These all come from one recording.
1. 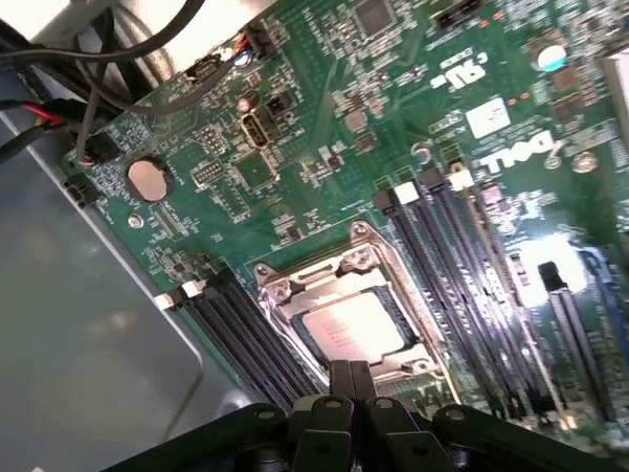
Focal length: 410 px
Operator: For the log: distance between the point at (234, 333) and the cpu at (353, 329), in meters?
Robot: Approx. 0.069 m.
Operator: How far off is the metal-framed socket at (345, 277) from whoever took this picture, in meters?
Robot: Approx. 0.195 m.
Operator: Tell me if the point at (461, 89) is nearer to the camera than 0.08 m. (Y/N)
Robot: N.
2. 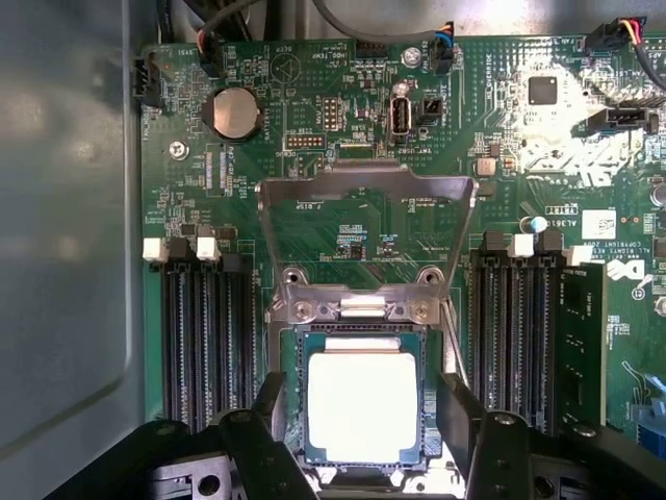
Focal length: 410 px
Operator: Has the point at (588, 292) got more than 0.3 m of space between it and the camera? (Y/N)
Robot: N.
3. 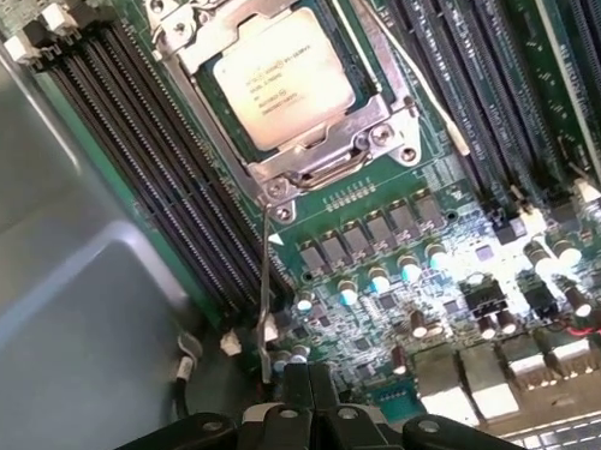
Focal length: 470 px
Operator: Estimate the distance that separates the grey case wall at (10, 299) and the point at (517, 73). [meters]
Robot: Approx. 0.184 m.
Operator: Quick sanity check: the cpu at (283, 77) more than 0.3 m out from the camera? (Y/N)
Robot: N.
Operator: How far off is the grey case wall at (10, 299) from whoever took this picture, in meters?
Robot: Approx. 0.141 m.
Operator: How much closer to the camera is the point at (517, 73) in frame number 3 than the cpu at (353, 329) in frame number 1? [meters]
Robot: 0.040 m.
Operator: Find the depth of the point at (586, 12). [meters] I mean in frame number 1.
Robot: Approx. 0.138 m.
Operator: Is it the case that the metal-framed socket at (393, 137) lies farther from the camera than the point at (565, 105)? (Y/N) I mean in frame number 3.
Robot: Y.
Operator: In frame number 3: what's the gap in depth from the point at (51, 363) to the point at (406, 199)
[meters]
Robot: Approx. 0.052 m.
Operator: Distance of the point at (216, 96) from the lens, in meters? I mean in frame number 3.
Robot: Approx. 0.184 m.
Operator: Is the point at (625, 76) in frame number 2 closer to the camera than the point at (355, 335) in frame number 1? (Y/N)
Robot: Y.
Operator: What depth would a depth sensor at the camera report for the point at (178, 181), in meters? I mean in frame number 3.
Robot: Approx. 0.198 m.
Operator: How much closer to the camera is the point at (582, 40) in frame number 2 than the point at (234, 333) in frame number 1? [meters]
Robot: 0.072 m.
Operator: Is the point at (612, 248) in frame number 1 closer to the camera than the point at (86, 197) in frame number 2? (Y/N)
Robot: N.
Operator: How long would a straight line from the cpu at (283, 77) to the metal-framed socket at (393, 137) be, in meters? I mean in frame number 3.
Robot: Approx. 0.046 m.
